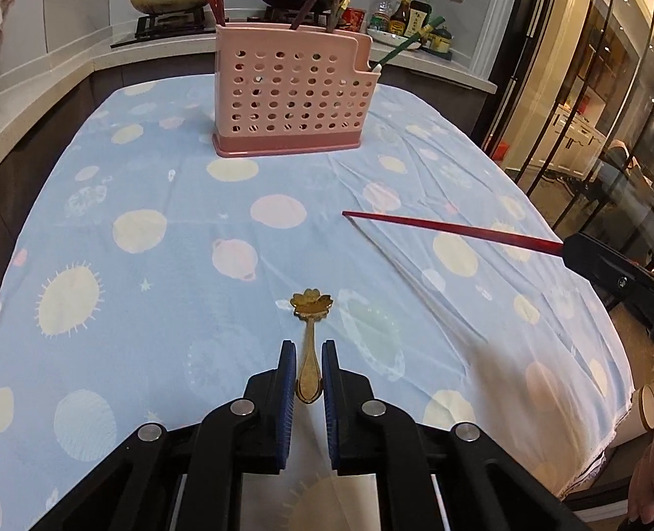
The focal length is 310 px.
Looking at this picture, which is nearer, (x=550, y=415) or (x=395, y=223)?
(x=550, y=415)

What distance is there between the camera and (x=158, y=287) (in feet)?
0.634

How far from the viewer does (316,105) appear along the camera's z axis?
0.998 ft

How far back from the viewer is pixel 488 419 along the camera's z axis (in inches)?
6.98

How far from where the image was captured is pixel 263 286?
214 millimetres

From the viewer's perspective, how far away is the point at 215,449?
6.0 centimetres

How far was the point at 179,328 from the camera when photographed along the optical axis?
17.9cm

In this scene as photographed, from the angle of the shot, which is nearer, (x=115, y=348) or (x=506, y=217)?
(x=115, y=348)

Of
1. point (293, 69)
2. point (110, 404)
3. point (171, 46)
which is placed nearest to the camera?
point (110, 404)

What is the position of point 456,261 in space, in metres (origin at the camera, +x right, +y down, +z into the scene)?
(0.124, -0.004, 0.273)

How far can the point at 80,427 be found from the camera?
0.118 metres

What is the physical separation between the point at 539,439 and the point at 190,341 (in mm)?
273

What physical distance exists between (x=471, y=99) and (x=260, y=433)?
4.046ft

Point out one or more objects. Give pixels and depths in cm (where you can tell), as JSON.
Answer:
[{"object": "chopstick", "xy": [450, 229]}, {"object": "pink perforated utensil holder", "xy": [295, 95], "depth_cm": 28.4}, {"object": "gold spoon", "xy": [309, 324], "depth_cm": 19.9}, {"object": "blue tablecloth", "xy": [143, 270], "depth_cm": 19.8}]

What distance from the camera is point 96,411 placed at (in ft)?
0.422

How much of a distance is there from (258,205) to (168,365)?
159 millimetres

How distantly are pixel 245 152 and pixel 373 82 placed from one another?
17.4 centimetres

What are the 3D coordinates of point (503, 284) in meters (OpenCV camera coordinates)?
(0.178, 0.018, 0.269)
